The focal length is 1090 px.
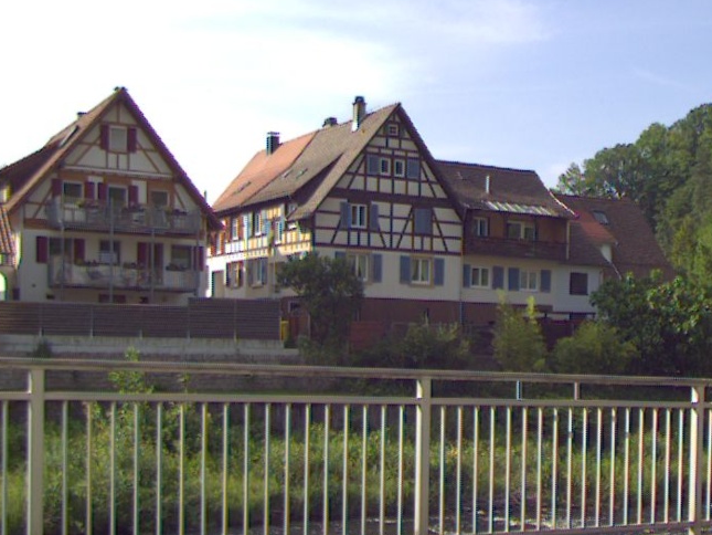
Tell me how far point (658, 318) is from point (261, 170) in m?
24.7

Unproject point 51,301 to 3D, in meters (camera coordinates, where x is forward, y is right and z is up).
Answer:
(48.22, -13.00, -1.45)

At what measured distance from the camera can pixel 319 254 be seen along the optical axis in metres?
56.1

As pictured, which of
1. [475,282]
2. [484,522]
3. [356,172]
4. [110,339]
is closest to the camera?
[484,522]

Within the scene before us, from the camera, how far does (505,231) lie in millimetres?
60404

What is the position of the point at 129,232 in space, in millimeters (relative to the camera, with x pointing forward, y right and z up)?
(55316, -11051, 1568)

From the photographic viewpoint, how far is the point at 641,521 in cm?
782

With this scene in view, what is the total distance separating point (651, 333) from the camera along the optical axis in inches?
2219

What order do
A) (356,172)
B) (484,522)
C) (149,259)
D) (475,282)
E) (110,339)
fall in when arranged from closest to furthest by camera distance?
1. (484,522)
2. (110,339)
3. (149,259)
4. (356,172)
5. (475,282)

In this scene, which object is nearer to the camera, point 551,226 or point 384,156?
point 384,156

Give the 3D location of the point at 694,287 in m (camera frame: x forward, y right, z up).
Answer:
(59.03, 18.81, -1.05)

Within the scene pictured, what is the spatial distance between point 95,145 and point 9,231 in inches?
223

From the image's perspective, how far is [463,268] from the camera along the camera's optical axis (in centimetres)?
6049

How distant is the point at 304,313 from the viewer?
5446 cm

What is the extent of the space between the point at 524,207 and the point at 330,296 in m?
16.5

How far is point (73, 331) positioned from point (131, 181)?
994 cm

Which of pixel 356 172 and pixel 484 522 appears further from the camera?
pixel 356 172

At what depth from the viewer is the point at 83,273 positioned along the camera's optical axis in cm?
5423

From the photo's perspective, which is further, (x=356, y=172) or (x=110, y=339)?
(x=356, y=172)

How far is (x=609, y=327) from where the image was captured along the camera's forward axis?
54.9 metres

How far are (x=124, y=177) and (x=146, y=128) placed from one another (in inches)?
101

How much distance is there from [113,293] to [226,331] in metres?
7.93

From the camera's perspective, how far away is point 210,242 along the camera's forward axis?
68.1m
